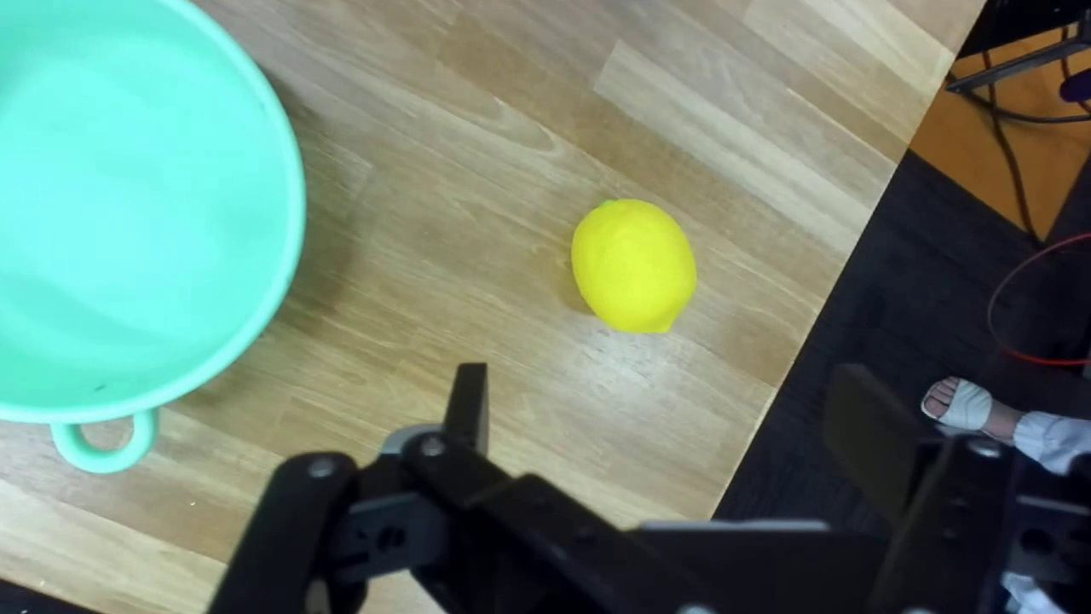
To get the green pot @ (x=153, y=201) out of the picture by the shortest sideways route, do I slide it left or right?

Left

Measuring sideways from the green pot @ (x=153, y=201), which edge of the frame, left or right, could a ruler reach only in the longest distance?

Right

